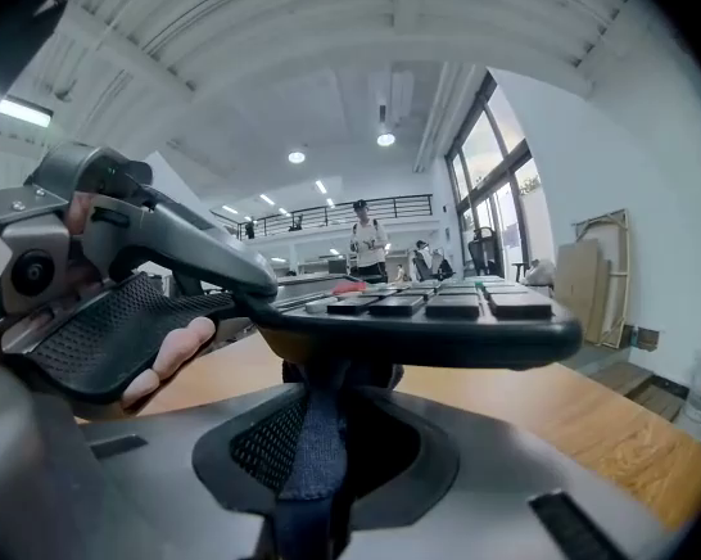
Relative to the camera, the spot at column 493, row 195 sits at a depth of 3.39 m.
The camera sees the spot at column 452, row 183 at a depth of 5.03 m.
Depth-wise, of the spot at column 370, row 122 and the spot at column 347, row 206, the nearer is the spot at column 370, row 122.
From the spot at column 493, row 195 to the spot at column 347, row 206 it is 4.39 m.
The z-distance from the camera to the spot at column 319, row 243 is 6.54 m.
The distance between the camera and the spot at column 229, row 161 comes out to 5.19 m.
